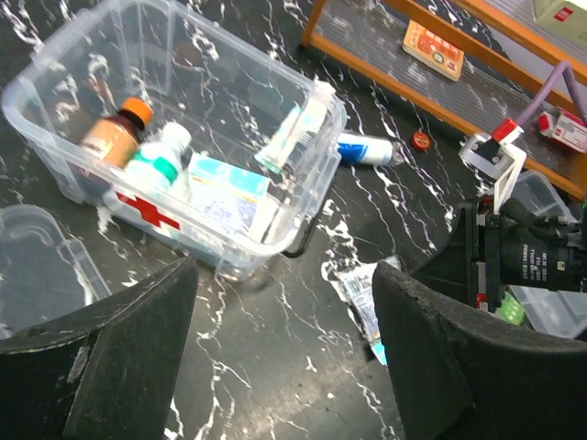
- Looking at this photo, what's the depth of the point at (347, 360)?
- Roughly 36.4 centimeters
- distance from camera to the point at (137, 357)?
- Roughly 9.3 centimeters
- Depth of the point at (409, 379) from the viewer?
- Roughly 10.3 centimeters
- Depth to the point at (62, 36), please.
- Roughly 26.1 centimeters
